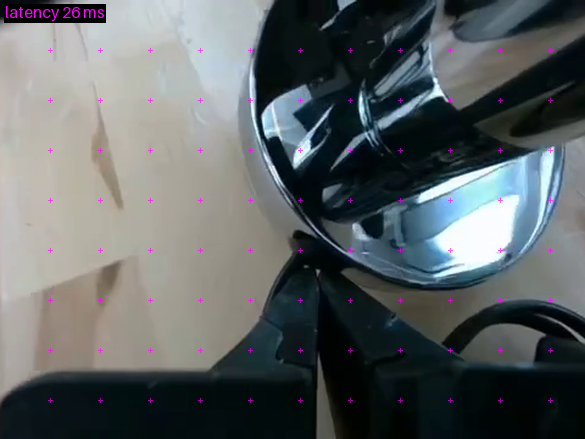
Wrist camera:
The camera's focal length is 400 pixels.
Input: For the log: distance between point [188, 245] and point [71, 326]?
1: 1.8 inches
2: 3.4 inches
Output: 1
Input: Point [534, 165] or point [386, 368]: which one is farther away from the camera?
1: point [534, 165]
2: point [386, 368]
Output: 1
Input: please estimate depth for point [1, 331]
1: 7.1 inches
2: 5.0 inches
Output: 2
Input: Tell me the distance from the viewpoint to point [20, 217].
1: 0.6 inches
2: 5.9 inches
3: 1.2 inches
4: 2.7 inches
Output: 2
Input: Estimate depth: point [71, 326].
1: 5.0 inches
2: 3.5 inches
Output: 1
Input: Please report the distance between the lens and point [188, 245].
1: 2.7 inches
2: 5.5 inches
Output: 2
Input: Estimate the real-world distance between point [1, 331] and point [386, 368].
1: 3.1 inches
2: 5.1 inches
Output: 2
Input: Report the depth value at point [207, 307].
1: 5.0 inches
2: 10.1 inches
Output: 1
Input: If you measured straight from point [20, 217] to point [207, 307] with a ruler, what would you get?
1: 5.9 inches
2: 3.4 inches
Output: 2
